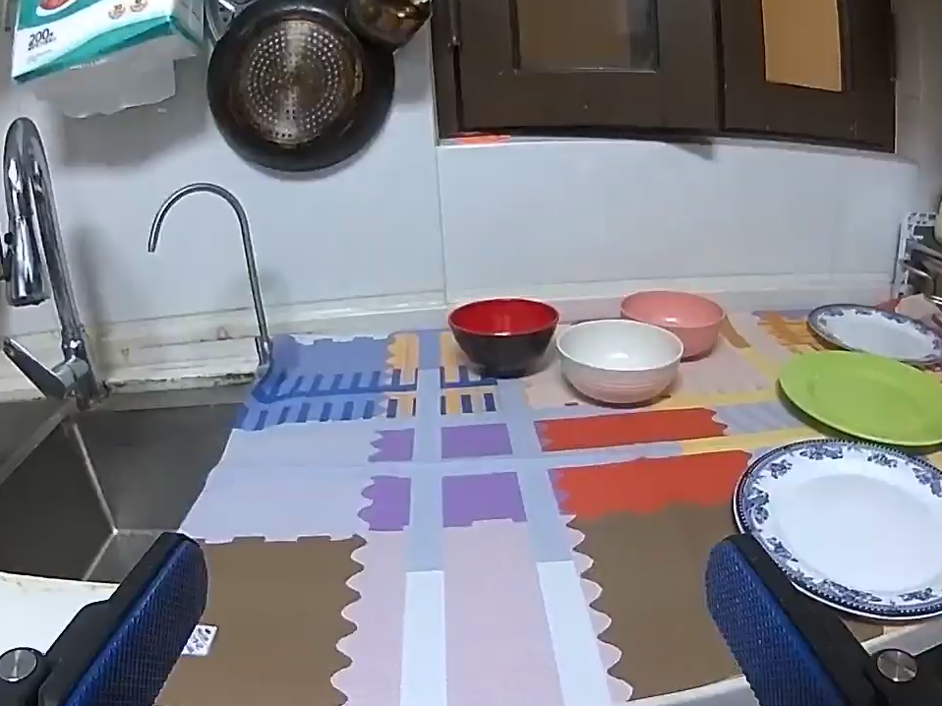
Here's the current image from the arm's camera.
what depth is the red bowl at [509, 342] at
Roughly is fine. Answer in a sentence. The depth is 594mm.
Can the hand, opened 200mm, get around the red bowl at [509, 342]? Yes
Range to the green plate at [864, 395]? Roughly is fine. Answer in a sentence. It's 532mm away.
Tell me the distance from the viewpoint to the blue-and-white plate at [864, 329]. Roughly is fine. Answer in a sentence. That's 699mm.
